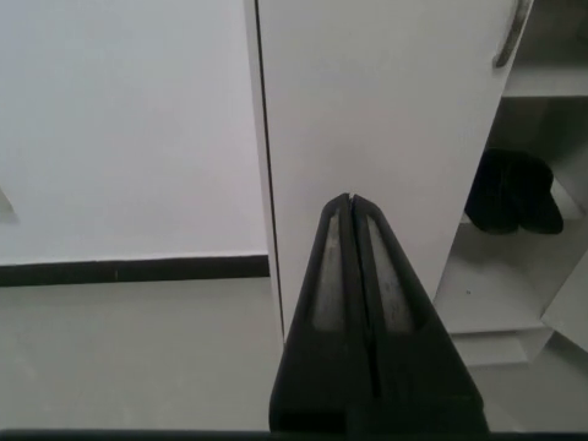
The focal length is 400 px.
Prompt: Along the viewing direction, how far away is the point at (132, 139), in cm?
Response: About 71.6 cm

Prompt: From the point at (34, 270), how far is the point at (180, 34), in cm?
Response: About 63.4 cm

Prompt: Give the 3D distance separating the point at (459, 286) and the point at (132, 139). Report lengths in cm.
Response: About 66.0 cm

